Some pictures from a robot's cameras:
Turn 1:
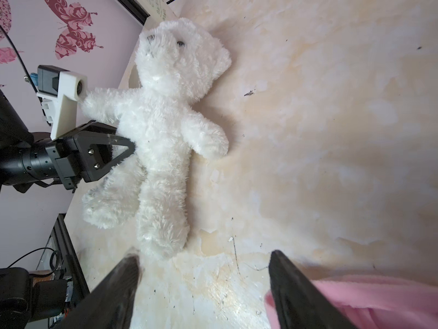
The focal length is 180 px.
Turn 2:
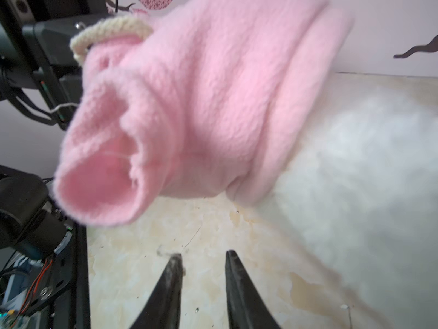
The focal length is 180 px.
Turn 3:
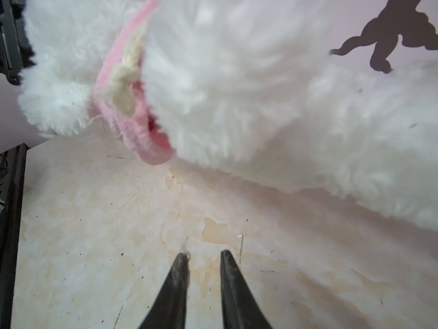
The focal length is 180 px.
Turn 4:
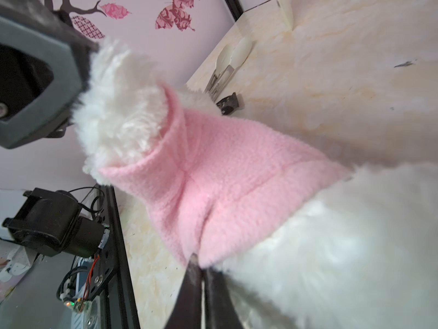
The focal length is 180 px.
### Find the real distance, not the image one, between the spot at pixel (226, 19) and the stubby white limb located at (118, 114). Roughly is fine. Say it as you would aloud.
eighty-one centimetres

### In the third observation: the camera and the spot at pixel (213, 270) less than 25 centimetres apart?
yes

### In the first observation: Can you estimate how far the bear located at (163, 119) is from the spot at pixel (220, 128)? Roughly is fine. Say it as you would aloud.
eight centimetres

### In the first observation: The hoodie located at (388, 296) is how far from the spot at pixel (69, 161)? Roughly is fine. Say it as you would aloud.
thirty-three centimetres

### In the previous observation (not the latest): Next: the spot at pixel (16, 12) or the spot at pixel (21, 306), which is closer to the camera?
the spot at pixel (16, 12)

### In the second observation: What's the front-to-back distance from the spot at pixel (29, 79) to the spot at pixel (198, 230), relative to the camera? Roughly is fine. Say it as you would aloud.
sixteen centimetres

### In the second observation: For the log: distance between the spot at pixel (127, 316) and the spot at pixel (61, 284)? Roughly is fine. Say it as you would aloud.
twelve centimetres

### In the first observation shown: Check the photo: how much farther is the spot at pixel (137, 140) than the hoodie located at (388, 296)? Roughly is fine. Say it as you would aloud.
twelve centimetres

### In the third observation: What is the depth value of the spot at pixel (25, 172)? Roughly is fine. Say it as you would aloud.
thirty-eight centimetres

